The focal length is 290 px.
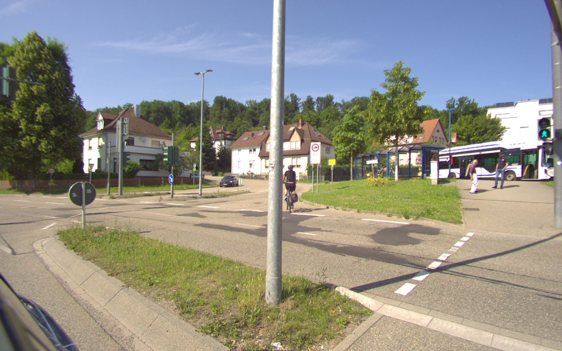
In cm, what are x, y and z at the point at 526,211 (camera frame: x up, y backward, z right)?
(-115, -924, 792)

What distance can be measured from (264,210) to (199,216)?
2890 mm

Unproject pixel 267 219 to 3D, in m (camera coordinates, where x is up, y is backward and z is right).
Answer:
(-1.45, -9.66, -0.29)

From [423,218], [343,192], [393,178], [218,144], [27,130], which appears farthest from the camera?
[218,144]

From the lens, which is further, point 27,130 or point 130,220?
point 27,130

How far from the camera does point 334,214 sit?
10.6m

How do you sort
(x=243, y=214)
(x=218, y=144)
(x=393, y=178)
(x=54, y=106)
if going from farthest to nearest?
(x=218, y=144)
(x=54, y=106)
(x=393, y=178)
(x=243, y=214)

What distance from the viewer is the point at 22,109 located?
30.4m

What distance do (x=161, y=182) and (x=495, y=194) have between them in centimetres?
3387

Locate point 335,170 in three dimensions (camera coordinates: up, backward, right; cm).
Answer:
(65, -4992, 1004)

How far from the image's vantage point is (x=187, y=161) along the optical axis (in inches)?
1619

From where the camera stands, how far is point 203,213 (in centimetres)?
1185

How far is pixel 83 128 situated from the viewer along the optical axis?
3428 centimetres

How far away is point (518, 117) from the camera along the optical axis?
43.6 m

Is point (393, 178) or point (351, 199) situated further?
point (393, 178)

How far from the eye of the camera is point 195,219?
32.7 feet

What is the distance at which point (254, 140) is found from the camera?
205 ft

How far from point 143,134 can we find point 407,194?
41084mm

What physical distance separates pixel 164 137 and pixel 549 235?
47830 millimetres

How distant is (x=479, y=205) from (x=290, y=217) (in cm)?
694

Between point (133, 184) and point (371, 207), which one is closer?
point (371, 207)

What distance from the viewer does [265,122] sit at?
309 centimetres

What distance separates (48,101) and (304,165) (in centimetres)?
3713
